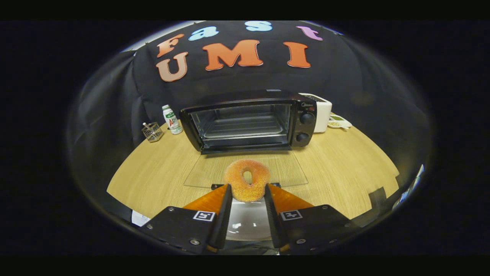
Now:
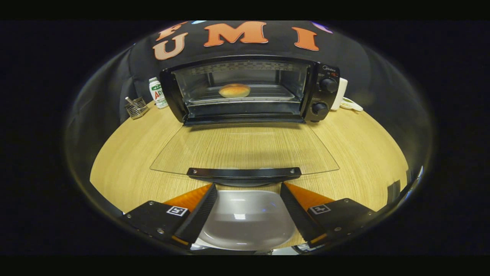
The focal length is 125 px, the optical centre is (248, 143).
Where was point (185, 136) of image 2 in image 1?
[203, 161]
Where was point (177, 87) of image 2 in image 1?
[194, 125]
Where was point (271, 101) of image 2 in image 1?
[265, 135]
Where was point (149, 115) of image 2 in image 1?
[165, 139]
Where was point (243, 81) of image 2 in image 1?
[244, 114]
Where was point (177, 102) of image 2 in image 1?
[195, 136]
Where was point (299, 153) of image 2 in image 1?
[285, 172]
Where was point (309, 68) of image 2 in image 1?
[291, 106]
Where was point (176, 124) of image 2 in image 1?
[193, 151]
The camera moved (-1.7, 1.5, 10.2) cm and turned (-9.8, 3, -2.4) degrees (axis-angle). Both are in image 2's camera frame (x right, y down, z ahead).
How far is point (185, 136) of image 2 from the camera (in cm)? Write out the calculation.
Match in image 1: (203, 161)
Lens distortion: too large to triangulate
Estimated depth ≈ 26.3 cm
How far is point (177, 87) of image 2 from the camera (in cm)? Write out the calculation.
Match in image 1: (194, 125)
Lens distortion: too large to triangulate
Estimated depth ≈ 22.0 cm
